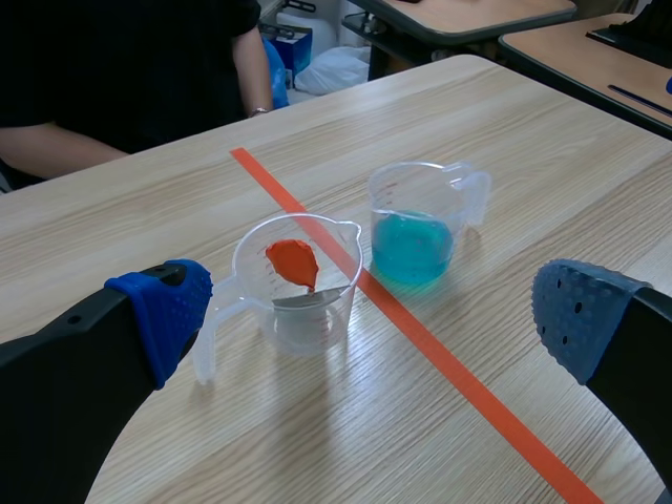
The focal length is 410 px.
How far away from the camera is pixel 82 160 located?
0.602 metres

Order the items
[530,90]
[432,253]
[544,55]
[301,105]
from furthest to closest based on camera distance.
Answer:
[544,55]
[530,90]
[301,105]
[432,253]

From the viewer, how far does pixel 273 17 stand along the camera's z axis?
7.462ft

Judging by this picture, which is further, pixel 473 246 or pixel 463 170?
pixel 473 246

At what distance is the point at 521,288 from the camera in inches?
15.70

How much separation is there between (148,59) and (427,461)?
65.4 centimetres

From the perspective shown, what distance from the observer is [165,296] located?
0.300ft

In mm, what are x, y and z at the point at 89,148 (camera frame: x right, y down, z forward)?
(-373, -167, 609)

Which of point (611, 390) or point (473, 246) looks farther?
point (473, 246)

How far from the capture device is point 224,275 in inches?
15.67

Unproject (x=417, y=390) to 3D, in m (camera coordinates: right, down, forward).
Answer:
(0.061, 0.102, 0.324)

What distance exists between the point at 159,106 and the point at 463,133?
1.556ft

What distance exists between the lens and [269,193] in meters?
0.483

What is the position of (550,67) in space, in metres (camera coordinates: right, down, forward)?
(0.396, -0.362, 0.766)

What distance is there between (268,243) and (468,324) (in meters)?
0.190

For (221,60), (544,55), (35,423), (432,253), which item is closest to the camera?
(35,423)

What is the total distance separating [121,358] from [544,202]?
1.670 ft

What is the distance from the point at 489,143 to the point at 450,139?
54 millimetres

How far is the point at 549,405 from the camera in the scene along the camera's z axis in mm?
319

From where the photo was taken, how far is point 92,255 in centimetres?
40.9

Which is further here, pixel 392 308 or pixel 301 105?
pixel 301 105

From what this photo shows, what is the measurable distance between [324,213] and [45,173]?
44.8 centimetres

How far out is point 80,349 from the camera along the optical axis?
71 mm
